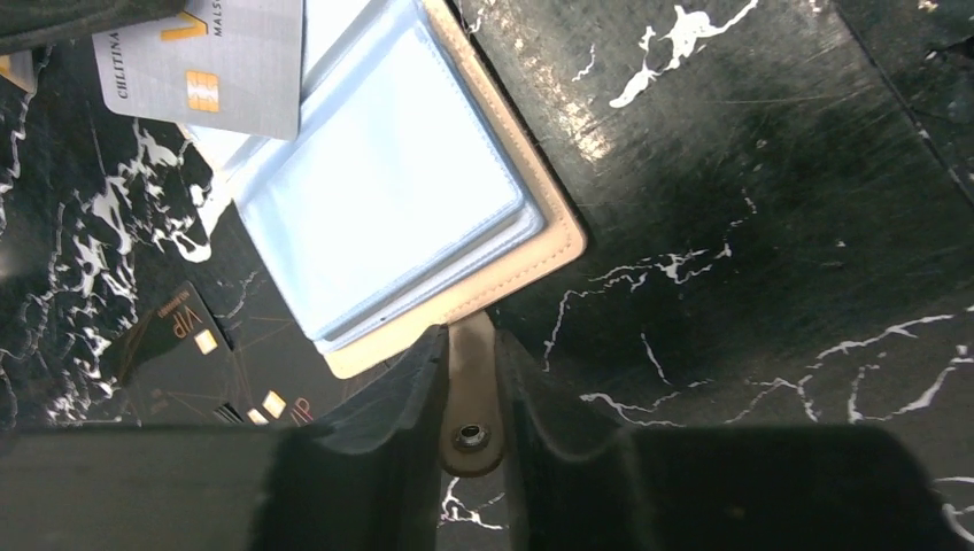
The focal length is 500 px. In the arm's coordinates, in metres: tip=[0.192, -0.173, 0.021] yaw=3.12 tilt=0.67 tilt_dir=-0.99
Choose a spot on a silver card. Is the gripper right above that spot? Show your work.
Silver card: at (200, 57)
Where the gripper would land: (470, 339)
Offset right in the picture ≈ -0.079 m
Offset up in the picture ≈ 0.079 m
Picture right, in the arm's axes = (cos(yaw), sin(yaw)) = (cos(3.12), sin(3.12)) = (-1.000, 0.022)
Picture up, in the arm's axes = (-sin(yaw), cos(yaw)) = (-0.022, -1.000)
Move = offset right × picture right + offset up × picture up = -0.079 × (-1.000, 0.022) + 0.079 × (-0.022, -1.000) = (0.077, -0.081) m
New position = tip + move = (0.192, -0.173) + (0.077, -0.081) = (0.269, -0.254) m
Distance to move = √(0.077² + (-0.081)²) = 0.112 m
Lined up (within 0.02 m)? 0.112 ≥ 0.02, so no
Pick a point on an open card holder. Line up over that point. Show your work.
Open card holder: at (391, 195)
Where the gripper would land: (470, 339)
Offset right in the picture ≈ -0.024 m
Offset up in the picture ≈ 0.041 m
Picture right, in the arm's axes = (cos(yaw), sin(yaw)) = (cos(3.12), sin(3.12)) = (-1.000, 0.022)
Picture up, in the arm's axes = (-sin(yaw), cos(yaw)) = (-0.022, -1.000)
Move = offset right × picture right + offset up × picture up = -0.024 × (-1.000, 0.022) + 0.041 × (-0.022, -1.000) = (0.023, -0.042) m
New position = tip + move = (0.192, -0.173) + (0.023, -0.042) = (0.215, -0.215) m
Distance to move = √(0.023² + (-0.042)²) = 0.048 m
Lined up before moving (within 0.02 m)? 0.048 ≥ 0.02, so no
